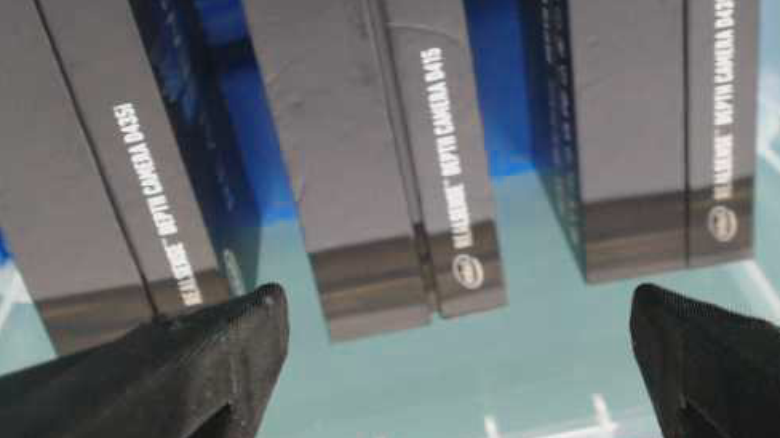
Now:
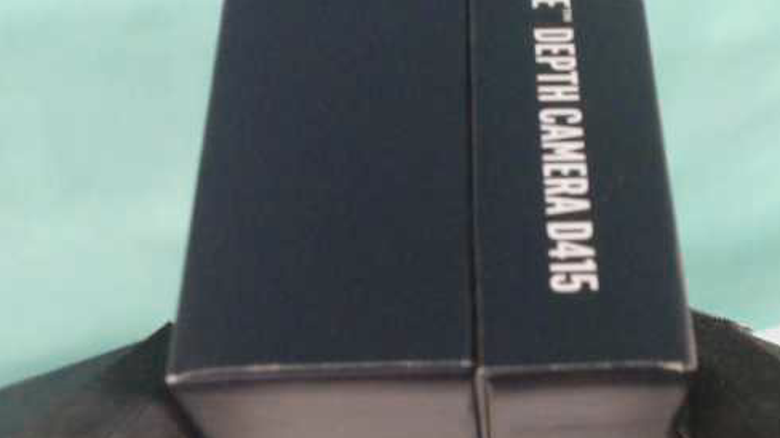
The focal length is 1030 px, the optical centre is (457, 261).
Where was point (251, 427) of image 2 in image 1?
moved
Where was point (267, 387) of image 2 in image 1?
moved
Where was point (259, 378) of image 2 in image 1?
moved
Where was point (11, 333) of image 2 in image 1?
out of view
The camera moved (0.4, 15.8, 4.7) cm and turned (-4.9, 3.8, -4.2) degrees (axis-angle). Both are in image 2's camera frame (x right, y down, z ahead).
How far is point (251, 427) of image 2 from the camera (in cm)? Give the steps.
Match in image 1: it moved, so can't triangulate
Depth by eye ≈ 11.4 cm
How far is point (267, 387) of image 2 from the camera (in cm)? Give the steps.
Match in image 1: it moved, so can't triangulate
Depth by eye ≈ 10.6 cm
